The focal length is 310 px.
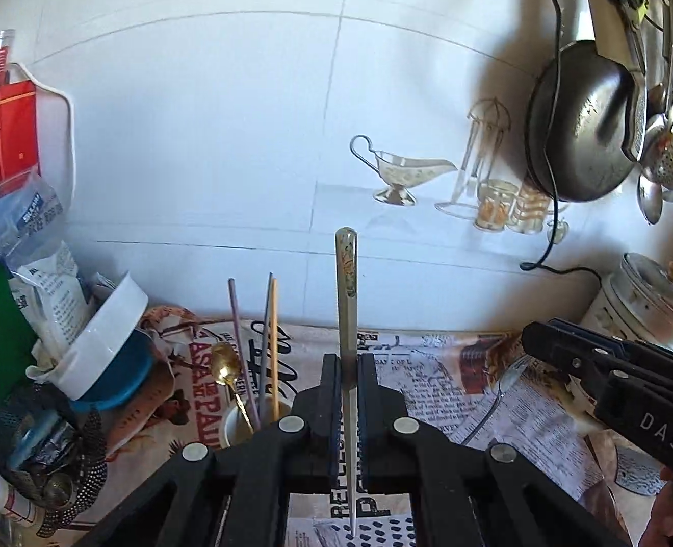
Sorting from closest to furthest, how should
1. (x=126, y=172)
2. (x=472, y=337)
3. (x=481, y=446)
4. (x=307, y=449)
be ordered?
1. (x=307, y=449)
2. (x=126, y=172)
3. (x=481, y=446)
4. (x=472, y=337)

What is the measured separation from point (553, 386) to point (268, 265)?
0.55 metres

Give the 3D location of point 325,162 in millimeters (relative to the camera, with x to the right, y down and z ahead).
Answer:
(-14, -127, 344)

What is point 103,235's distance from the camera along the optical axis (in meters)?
0.36

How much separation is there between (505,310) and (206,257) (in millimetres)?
489

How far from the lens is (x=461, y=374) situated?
1.577 ft

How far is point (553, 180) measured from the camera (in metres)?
0.30

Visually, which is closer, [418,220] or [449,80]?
[449,80]

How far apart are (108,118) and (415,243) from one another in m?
0.44

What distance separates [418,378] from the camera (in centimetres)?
46.7

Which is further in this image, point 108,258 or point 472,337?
point 472,337

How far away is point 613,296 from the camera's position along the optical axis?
14.46 inches

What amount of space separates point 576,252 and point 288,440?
570 millimetres

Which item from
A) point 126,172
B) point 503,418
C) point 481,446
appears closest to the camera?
point 126,172

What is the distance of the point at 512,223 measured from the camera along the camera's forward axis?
1.307 feet

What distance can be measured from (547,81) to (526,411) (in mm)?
488

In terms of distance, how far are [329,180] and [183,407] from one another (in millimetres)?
354

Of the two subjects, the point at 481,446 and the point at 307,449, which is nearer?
the point at 307,449

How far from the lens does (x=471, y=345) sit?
1.632 feet

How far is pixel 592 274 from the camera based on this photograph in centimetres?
46.2

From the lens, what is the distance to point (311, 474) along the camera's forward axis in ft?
0.21

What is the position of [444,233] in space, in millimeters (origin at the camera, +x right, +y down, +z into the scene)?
(145, -55, 403)

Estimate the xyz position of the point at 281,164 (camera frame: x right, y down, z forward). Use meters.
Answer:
(-0.063, -0.125, 0.341)
